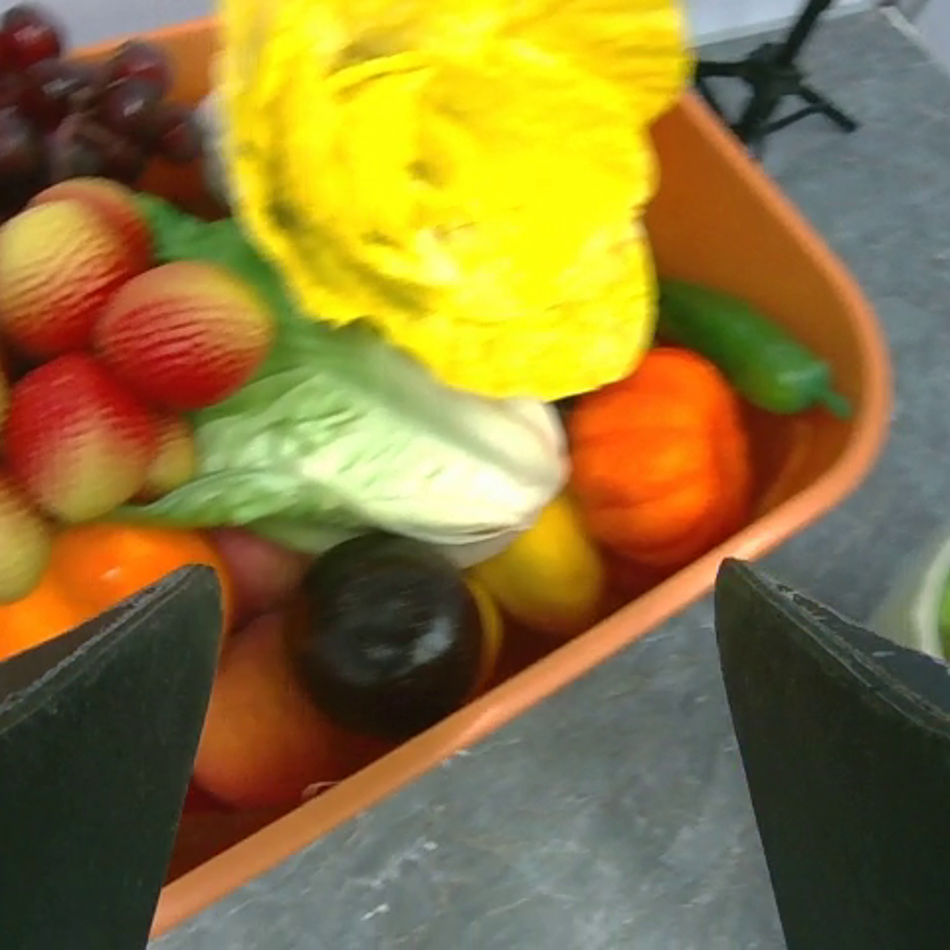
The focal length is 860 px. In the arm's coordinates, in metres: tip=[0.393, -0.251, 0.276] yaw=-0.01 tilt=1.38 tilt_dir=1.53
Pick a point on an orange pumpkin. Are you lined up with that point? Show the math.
Orange pumpkin: at (658, 440)
Where the gripper would land, going straight down: (405, 732)
Error right in the image ≈ 0.084 m
Error up in the image ≈ 0.099 m
Image right, in the arm's axes = (cos(yaw), sin(yaw)) = (cos(-0.01), sin(-0.01)) = (1.000, -0.010)
Image up, in the arm's axes = (-sin(yaw), cos(yaw)) = (0.010, 1.000)
Move = error right * image right + error up * image up = 0.084 * (1.000, -0.010) + 0.099 * (0.010, 1.000) = (0.085, 0.098) m
Target = tip + move = (0.393, -0.251) + (0.085, 0.098) = (0.478, -0.153) m
Length of the move = sqrt(0.085^2 + 0.098^2) = 0.130 m
Lined up (within 0.02 m)? 0.130 >= 0.02, so no
